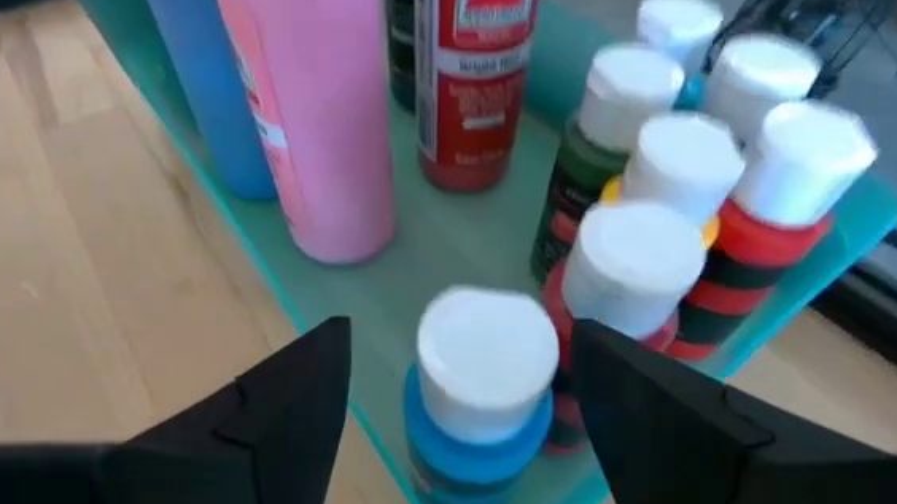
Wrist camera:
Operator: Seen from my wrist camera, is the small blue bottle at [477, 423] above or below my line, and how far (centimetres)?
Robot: 0.9cm down.
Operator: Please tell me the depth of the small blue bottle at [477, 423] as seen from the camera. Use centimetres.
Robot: Approximately 9.7cm.
